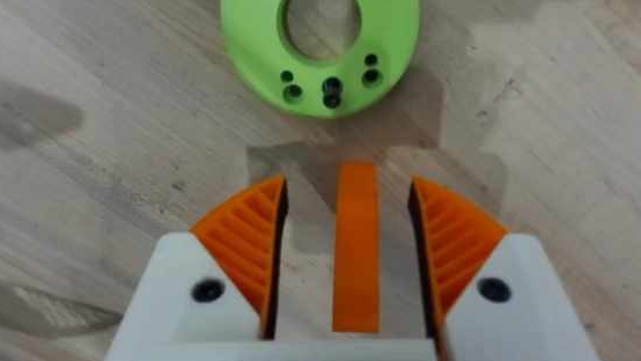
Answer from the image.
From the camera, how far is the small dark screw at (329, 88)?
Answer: 20 centimetres.
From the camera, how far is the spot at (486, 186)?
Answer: 24 centimetres.
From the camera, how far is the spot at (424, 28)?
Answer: 21 centimetres.
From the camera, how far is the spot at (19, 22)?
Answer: 22 centimetres.
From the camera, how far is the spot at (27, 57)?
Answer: 23 centimetres.
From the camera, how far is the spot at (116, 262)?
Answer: 28 centimetres.
